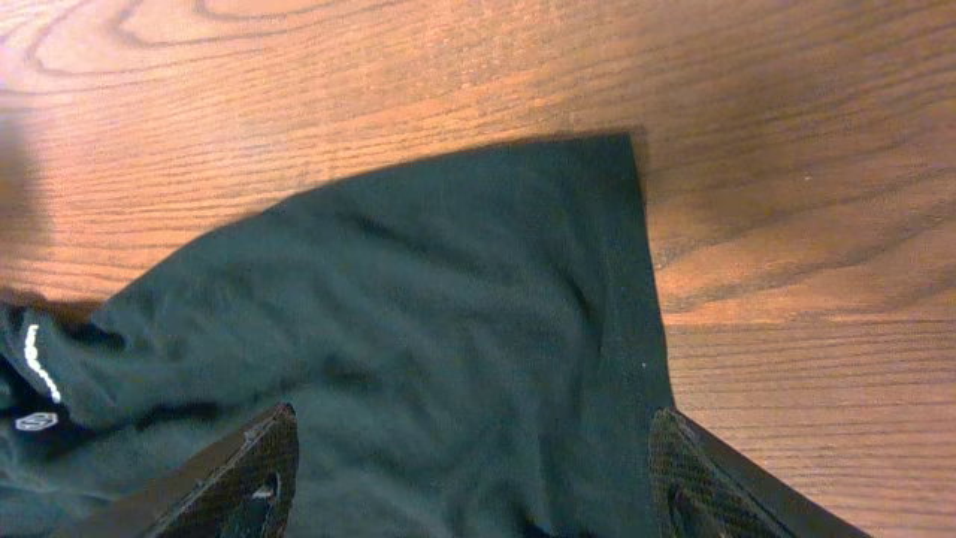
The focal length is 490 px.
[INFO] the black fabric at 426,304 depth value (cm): 26.0
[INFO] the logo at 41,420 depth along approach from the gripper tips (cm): 19.5
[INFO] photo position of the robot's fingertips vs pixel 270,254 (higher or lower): lower
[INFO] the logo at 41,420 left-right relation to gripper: left
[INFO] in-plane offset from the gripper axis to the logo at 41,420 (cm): 31.3 to the left and 17.4 down
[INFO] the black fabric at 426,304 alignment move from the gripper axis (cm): 2.6 to the left and 5.5 down
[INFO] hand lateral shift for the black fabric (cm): 2.6 to the left
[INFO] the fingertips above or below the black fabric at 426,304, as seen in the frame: below
